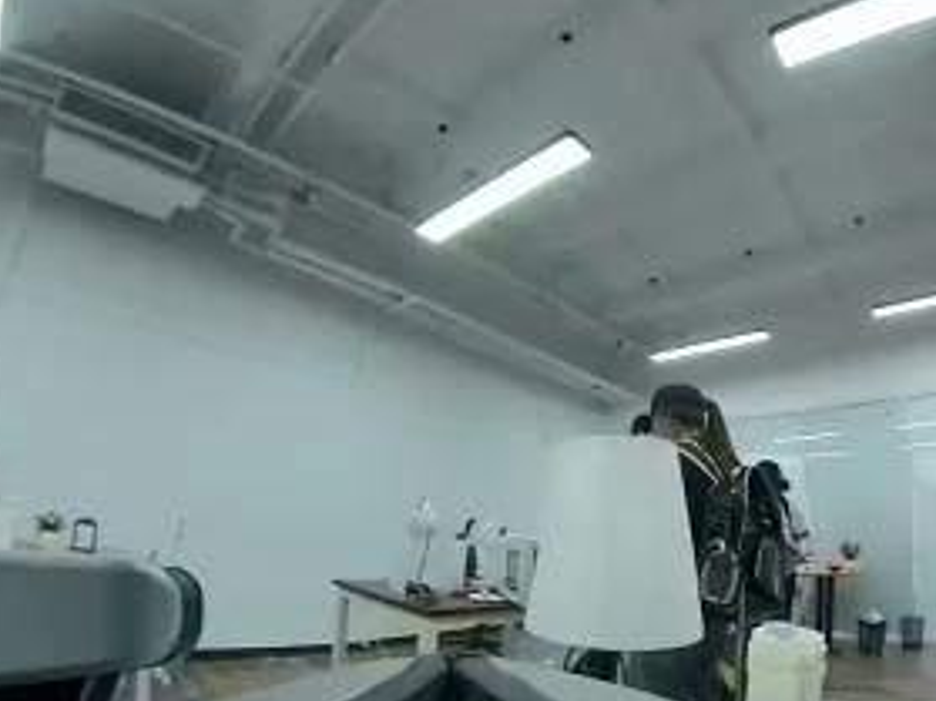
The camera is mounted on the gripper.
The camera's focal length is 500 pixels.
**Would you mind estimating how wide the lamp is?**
approximately 12.5 cm

